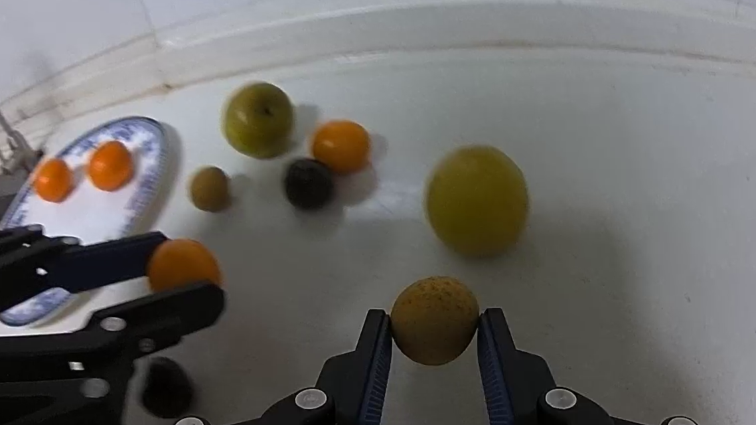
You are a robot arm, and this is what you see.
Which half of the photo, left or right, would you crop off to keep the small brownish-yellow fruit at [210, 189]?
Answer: right
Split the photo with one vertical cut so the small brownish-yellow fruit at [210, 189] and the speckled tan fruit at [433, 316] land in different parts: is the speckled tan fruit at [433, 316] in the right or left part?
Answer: right
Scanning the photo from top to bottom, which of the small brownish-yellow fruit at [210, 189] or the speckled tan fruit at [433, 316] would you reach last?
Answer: the speckled tan fruit
